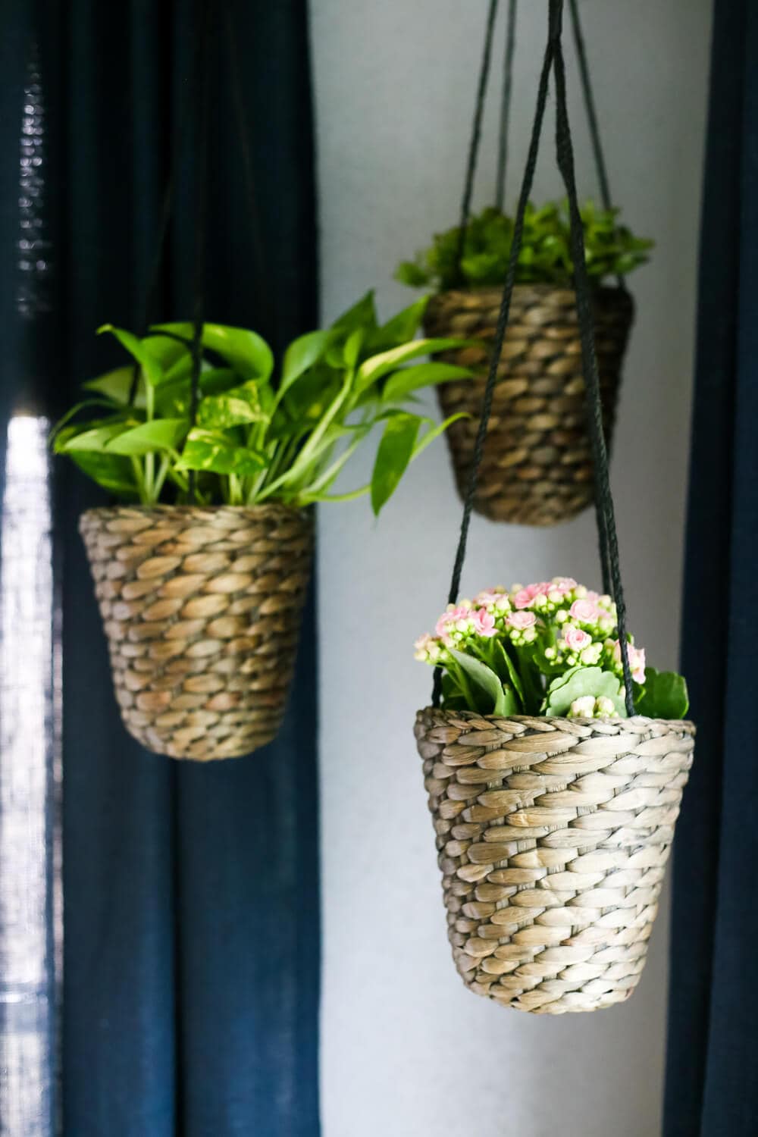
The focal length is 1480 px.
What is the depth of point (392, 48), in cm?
121.0
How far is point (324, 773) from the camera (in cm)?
123.6
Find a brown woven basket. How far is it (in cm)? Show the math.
Position in the image: (551, 850)
Opposite edges: (551, 720), (551, 1013)
Span in pixels = 1013 − 720 = 293 px
True span ≈ 15.5 cm
Distance = focal length × true span / span in pixels = 1480 × 15.5 / 293 = 78.3 cm
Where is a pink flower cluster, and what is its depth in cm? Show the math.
Position in the image: (534, 627)
Opposite edges: (436, 622), (643, 652)
Span in pixels = √((643 − 436)² + (652 − 622)²) = 209 px
True span ≈ 11.6 cm
Distance = focal length × true span / span in pixels = 1480 × 11.6 / 209 = 82.1 cm
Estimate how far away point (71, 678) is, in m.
1.154
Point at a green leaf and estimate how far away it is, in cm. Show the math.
Position in the image: (231, 347)
Opposite edges: (156, 324), (273, 365)
Span in pixels = √((273 − 156)² + (365 − 324)²) = 124 px
True span ≈ 8.0 cm
Distance = focal length × true span / span in pixels = 1480 × 8.0 / 124 = 95.5 cm
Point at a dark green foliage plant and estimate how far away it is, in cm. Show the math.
Position in the image: (257, 411)
Opposite edges: (52, 439), (468, 374)
Span in pixels = √((468 − 52)² + (439 − 374)²) = 421 px
True span ≈ 27.7 cm
Distance = focal length × true span / span in pixels = 1480 × 27.7 / 421 = 97.4 cm
